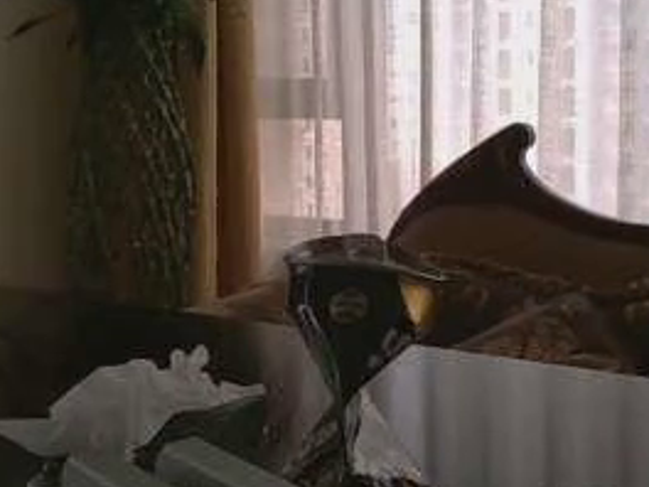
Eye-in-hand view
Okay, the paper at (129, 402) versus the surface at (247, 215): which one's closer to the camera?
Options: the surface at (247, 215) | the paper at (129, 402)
the paper at (129, 402)
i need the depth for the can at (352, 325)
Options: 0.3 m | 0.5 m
0.3 m
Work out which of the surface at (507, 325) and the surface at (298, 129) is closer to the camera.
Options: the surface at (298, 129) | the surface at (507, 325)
the surface at (507, 325)
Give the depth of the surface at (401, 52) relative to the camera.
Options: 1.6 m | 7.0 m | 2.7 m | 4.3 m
2.7 m
